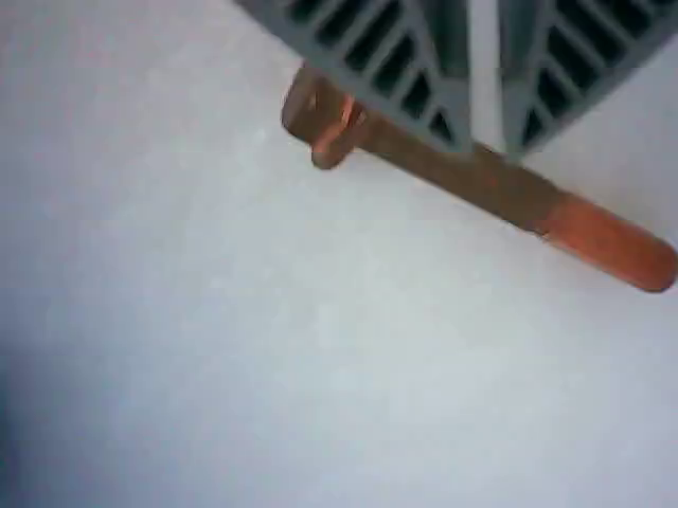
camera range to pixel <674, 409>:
14.8 cm
